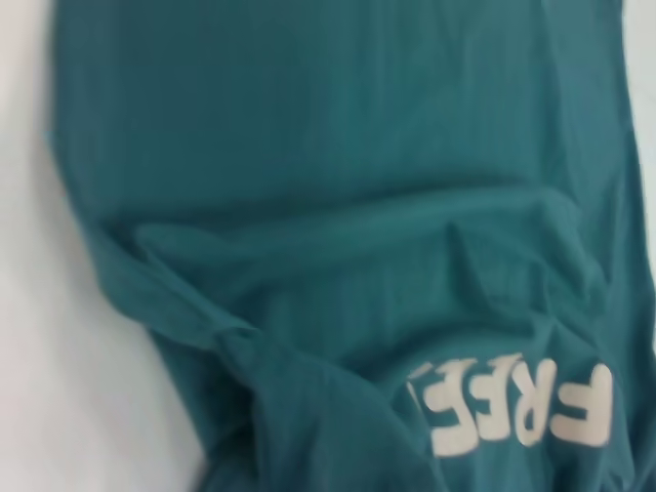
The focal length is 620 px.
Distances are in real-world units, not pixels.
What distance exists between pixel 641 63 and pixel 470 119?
14.98 inches

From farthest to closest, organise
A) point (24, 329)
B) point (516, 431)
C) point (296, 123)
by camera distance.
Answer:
1. point (516, 431)
2. point (296, 123)
3. point (24, 329)

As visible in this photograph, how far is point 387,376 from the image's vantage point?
0.935 ft

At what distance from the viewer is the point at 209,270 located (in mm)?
242

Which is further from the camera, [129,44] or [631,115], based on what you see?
[631,115]

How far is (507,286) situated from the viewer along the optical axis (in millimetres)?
378

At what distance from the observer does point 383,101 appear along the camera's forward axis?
34.2 centimetres

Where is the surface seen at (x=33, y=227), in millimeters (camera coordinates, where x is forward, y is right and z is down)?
(202, -92, -7)

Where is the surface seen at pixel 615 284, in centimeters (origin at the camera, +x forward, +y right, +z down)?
(48.2, 22.5, 2.6)

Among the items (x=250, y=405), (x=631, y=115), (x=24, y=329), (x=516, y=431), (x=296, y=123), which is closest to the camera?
(x=24, y=329)

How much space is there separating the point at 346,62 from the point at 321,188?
77 millimetres

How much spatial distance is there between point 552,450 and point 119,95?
31.6 centimetres

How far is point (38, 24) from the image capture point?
8.54 inches

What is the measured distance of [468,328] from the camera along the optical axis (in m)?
0.331

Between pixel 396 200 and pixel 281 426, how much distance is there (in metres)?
0.135

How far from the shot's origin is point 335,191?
11.85 inches

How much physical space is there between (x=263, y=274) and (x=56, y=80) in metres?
0.104

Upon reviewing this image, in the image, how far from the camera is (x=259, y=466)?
8.59 inches

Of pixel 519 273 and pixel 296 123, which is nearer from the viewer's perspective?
pixel 296 123

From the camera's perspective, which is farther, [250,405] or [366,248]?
[366,248]

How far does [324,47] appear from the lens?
31.7cm

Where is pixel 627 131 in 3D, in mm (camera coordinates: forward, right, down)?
(578, 281, -109)

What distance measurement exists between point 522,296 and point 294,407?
21.3 cm
